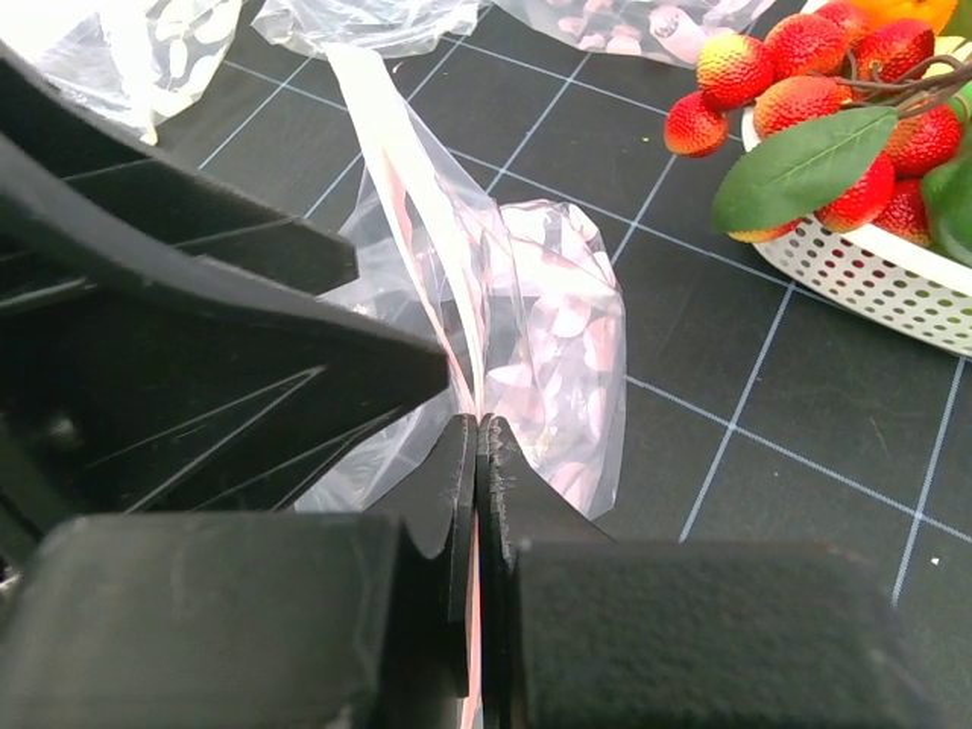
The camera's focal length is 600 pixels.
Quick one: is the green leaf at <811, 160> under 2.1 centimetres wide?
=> nope
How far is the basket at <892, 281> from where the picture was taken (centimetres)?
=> 31.3
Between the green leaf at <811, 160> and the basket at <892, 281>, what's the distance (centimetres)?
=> 9.7
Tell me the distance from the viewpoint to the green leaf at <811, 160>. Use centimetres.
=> 26.5
